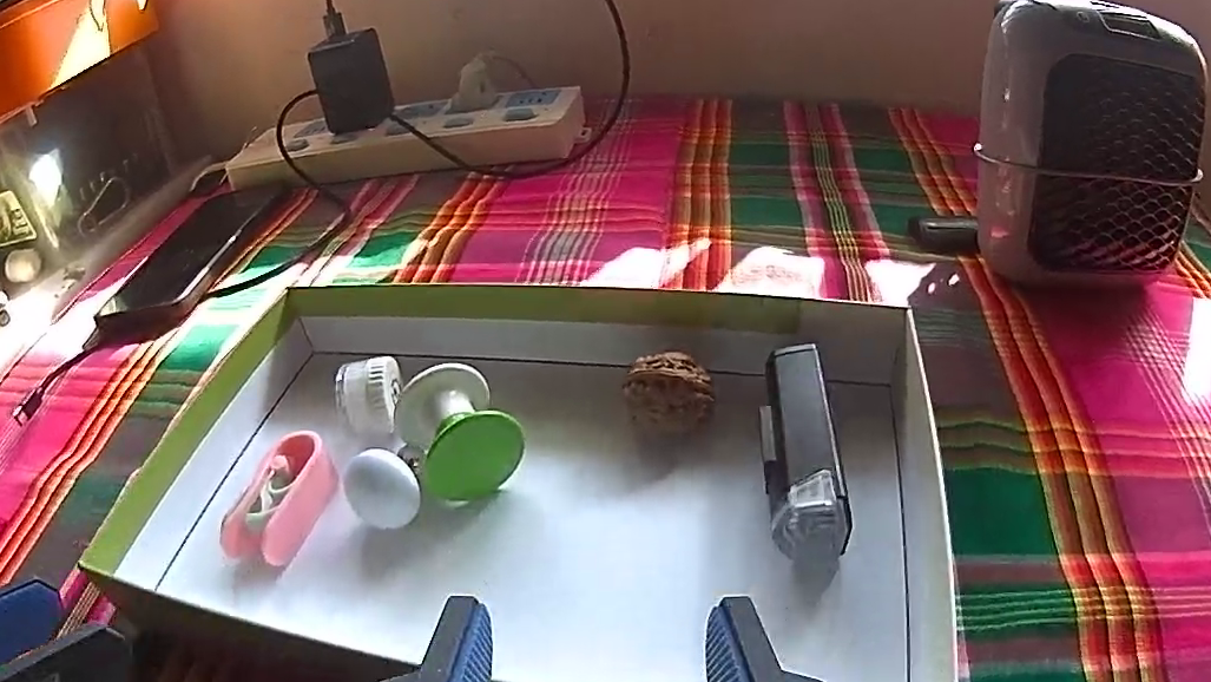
- If I drag the rounded white dome gadget at pixel (376, 483) straight away from the walnut at pixel (665, 387), which way does it move in the image, left or right?
- left
- In the camera view, does sliding the rounded white dome gadget at pixel (376, 483) away from the walnut at pixel (665, 387) mean moving it right or left?
- left
- Rebuilding this photo as paper cutout layers, should the walnut at pixel (665, 387) be placed behind the power strip at pixel (540, 120)?
- no
- With col = 1 - int(2 * x / width), which index would the plaid cloth at pixel (1124, 611) get, column 1 or column 0?
- column 0
